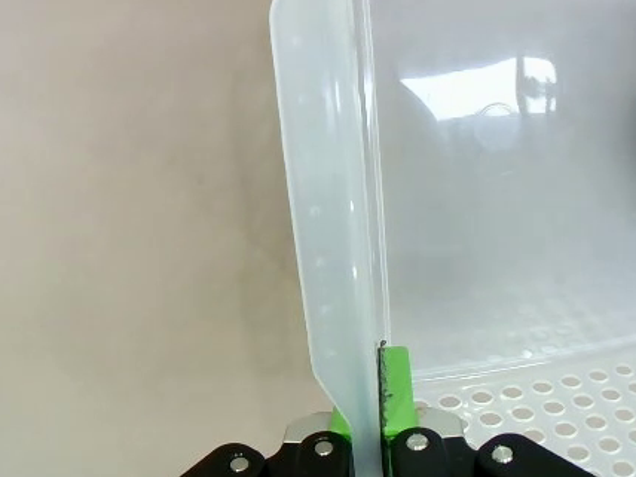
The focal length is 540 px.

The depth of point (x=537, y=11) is 16.7 centimeters.
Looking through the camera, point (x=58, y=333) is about 19.9 centimeters away.
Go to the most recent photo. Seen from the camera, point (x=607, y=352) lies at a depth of 21.6 centimeters.
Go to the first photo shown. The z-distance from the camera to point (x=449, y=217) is 19.3 centimeters.
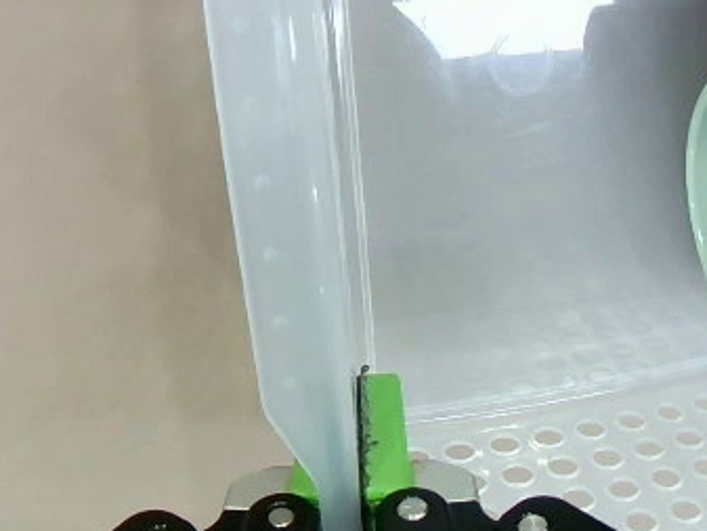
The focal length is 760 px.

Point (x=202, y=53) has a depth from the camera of 17.2 centimeters.
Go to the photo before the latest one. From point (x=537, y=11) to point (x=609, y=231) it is 9.5 centimeters.
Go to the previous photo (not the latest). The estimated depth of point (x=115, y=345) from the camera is 20.2 centimeters.
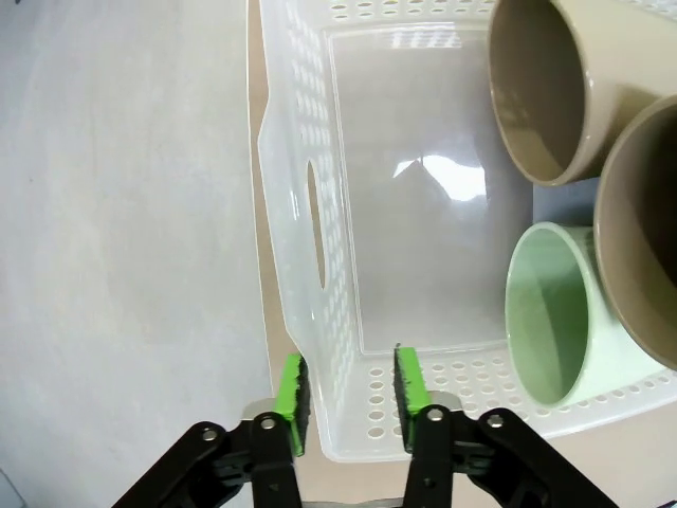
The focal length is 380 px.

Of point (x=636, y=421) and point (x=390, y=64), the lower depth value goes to point (x=390, y=64).
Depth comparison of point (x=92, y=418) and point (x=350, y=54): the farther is point (x=92, y=418).
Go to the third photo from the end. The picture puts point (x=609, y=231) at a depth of 20.1 centimeters.
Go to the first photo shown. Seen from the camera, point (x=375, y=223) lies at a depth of 19.1 centimeters.
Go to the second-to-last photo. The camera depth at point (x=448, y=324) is 21.0 centimeters.
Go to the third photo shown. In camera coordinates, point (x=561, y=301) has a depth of 18.0 centimeters.
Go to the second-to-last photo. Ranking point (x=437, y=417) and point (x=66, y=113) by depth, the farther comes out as point (x=437, y=417).
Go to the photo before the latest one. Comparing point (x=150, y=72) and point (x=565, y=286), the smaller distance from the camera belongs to point (x=150, y=72).
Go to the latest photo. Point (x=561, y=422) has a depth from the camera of 15.4 centimeters.
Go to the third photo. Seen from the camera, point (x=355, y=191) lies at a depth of 22.7 centimeters.
